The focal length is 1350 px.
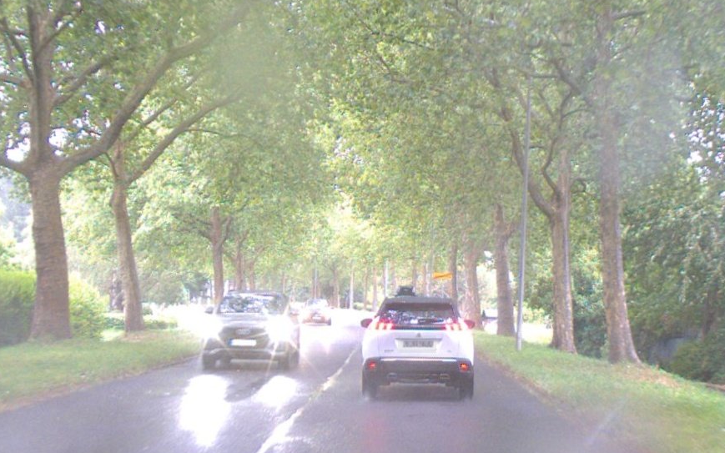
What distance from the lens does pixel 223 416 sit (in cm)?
1673

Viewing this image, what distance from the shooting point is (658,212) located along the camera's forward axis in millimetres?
41779

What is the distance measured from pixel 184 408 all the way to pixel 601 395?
5.65 metres

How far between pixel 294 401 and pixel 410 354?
78.1 inches

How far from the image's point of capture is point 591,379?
22812 mm

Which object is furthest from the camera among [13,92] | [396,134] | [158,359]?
[396,134]

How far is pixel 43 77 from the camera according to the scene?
3400 centimetres

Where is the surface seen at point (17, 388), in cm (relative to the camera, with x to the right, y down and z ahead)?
(-473, 212, 1889)

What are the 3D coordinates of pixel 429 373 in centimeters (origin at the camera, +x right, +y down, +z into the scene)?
(99, 209, 2010)

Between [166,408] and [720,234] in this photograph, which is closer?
[166,408]

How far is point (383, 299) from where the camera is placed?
20310 mm

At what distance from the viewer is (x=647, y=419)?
15.4 meters

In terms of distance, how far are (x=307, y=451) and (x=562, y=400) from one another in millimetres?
7701

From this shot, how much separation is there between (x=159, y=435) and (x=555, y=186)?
95.3ft

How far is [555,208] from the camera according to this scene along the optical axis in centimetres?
4183

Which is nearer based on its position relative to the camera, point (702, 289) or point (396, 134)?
point (702, 289)

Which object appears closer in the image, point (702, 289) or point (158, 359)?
point (158, 359)

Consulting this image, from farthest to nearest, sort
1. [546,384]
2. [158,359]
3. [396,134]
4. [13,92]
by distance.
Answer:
[396,134] > [13,92] > [158,359] > [546,384]

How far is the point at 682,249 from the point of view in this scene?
45.3 m

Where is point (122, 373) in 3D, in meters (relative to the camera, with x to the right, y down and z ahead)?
(-4.34, 2.54, 24.76)

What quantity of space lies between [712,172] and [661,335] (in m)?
24.7

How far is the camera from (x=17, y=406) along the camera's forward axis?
17.9m

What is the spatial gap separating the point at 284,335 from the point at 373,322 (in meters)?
9.17
